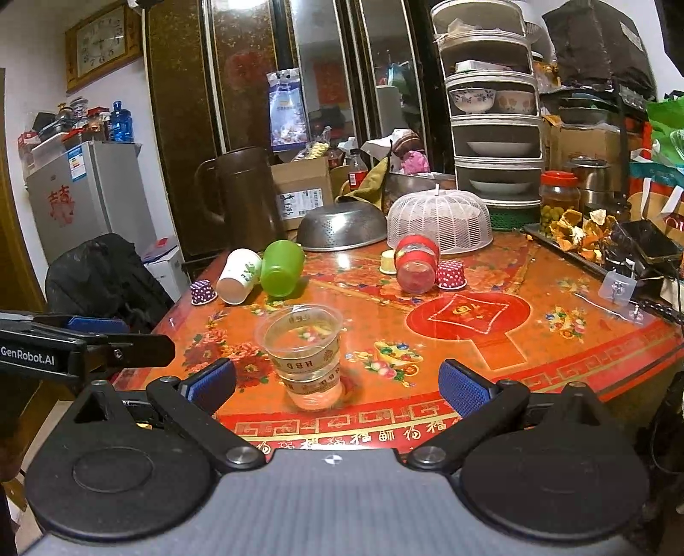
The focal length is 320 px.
depth to the surface at (106, 278): 40 in.
depth to the surface at (565, 297): 14 in.
depth to the surface at (407, 427): 9 in.
depth to the surface at (243, 295): 19 in.
